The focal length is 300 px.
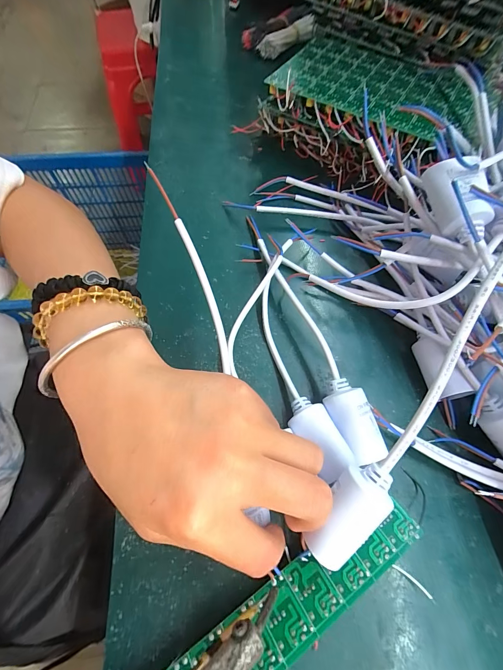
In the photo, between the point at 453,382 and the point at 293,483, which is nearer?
the point at 293,483

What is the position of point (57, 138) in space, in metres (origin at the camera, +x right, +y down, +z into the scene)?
(-1.137, -1.153, 1.757)

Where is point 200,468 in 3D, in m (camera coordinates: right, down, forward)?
(-0.020, 0.051, 0.115)

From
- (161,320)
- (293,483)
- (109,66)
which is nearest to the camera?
(293,483)

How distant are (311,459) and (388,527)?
8.1cm

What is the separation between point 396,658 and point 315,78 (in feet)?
1.407

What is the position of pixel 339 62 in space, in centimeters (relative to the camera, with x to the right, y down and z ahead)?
(8.9, -27.3, 30.0)

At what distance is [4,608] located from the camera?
0.252m

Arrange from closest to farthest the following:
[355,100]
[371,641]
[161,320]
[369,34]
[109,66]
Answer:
1. [371,641]
2. [161,320]
3. [355,100]
4. [369,34]
5. [109,66]

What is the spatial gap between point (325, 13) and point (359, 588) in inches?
19.75

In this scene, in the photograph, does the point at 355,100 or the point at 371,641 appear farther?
the point at 355,100

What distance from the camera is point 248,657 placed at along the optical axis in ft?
0.394

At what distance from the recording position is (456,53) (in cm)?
28.4

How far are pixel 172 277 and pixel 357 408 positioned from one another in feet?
0.574

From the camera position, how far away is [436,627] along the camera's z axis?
0.534 feet

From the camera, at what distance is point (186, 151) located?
32.0 cm

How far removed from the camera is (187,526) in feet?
0.350

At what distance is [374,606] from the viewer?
6.54 inches

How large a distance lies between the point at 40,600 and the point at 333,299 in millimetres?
371

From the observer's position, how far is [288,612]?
0.152m

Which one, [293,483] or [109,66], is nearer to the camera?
[293,483]

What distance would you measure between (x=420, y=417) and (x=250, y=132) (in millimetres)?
331

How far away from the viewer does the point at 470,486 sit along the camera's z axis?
189 mm
